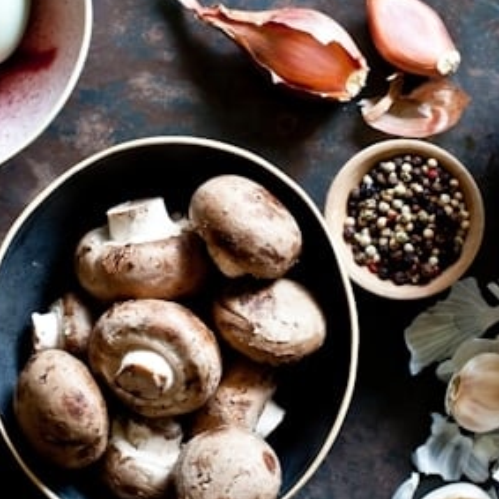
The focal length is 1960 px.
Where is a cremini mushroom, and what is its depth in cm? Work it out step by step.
Pixel: (156, 357)
Edge pixels: (94, 327), (217, 387)
Apparent size = √((217 - 94)² + (387 - 327)²) = 137 px
Physical size ≈ 5.5 cm
Distance = focal length × physical size / apparent size = 1960 × 5.5 / 137 = 78.7 cm
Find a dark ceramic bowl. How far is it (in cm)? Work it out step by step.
Pixel: (53, 274)
Edge pixels: (29, 207), (325, 457)
Apparent size = √((325 - 29)² + (457 - 207)²) = 387 px
Physical size ≈ 16.2 cm
Distance = focal length × physical size / apparent size = 1960 × 16.2 / 387 = 82.0 cm
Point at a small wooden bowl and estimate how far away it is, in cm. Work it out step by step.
Pixel: (353, 182)
Edge pixels: (355, 156), (454, 283)
Apparent size = √((454 - 355)² + (283 - 156)²) = 161 px
Physical size ≈ 7.0 cm
Distance = focal length × physical size / apparent size = 1960 × 7.0 / 161 = 85.2 cm
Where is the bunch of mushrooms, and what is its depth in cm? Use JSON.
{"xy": [175, 355], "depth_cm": 78.5}
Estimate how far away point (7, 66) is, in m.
0.841
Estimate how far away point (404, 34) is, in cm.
85.4
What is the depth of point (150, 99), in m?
0.876
